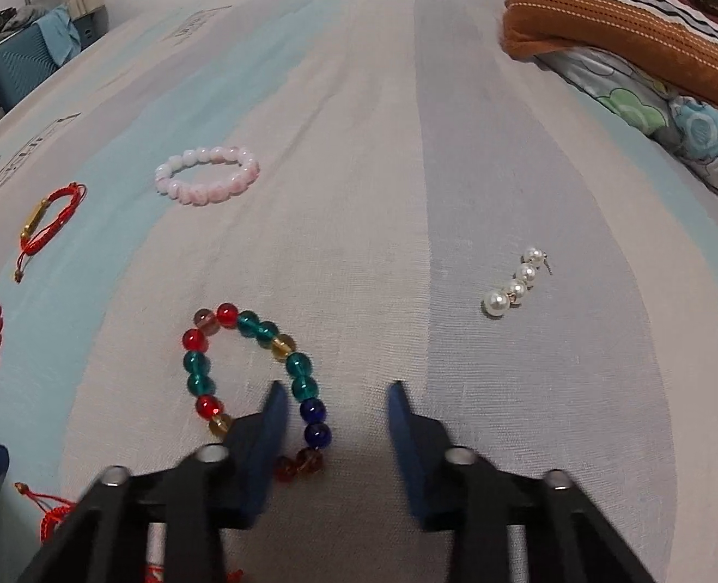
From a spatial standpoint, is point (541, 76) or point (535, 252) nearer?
point (535, 252)

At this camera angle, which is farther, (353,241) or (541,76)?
(541,76)

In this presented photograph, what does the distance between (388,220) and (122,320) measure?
14.6 cm

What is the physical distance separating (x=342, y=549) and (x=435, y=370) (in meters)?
0.077

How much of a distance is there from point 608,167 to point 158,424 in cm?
42.2

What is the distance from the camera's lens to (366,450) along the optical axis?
4.34 inches

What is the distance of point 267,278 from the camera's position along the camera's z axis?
0.151 meters

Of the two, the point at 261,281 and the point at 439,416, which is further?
the point at 261,281

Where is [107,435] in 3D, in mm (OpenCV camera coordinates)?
(-104, 59, 101)

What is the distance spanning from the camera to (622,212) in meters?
0.215

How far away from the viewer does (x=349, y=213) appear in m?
0.179

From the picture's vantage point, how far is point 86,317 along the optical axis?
13.2 centimetres

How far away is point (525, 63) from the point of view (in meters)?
0.481

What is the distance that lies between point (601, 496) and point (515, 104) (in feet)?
1.301

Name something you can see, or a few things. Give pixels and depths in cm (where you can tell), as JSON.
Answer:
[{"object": "multicoloured bead bracelet", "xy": [201, 380]}, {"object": "striped bedsheet", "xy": [386, 172], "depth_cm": 20.5}]

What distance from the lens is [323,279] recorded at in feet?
0.498

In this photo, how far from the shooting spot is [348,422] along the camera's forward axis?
11.6 centimetres

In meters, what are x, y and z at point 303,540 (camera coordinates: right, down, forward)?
(-0.018, 0.085, 0.090)
